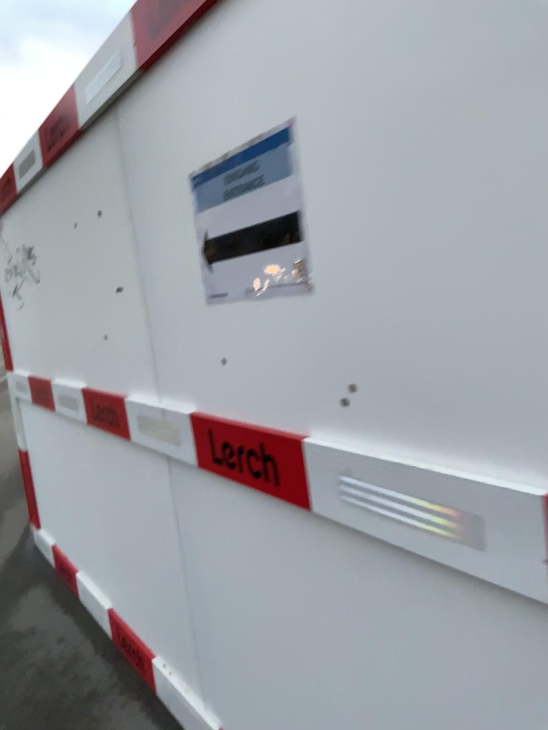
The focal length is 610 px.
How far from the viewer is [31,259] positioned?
2.95 meters

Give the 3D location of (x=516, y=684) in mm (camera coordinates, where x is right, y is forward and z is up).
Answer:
(340, 852, -457)

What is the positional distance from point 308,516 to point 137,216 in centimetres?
99

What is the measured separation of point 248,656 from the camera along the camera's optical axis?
1601 mm

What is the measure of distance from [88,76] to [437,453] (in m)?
1.54

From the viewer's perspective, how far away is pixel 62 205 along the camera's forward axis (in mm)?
2316

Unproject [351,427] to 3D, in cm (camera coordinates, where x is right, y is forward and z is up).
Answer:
(14, 106, -12)

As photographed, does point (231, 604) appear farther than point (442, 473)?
Yes

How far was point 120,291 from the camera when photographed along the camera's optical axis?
1.93m

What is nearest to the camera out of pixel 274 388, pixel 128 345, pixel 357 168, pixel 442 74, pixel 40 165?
pixel 442 74

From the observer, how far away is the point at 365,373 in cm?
100

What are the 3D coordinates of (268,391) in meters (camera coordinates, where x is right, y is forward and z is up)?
(-0.01, 1.27, -0.07)

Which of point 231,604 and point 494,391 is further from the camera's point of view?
point 231,604

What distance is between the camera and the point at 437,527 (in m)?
0.90

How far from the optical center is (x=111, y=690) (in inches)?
89.9

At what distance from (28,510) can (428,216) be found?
4.22 meters

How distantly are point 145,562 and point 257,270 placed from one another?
4.63 feet

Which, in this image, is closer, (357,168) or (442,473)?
(442,473)

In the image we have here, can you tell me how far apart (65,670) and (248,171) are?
7.31ft

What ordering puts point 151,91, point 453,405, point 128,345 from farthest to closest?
point 128,345 → point 151,91 → point 453,405

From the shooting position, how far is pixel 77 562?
3.18 meters

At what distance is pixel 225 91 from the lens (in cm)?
122

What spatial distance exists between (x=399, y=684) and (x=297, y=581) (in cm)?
32
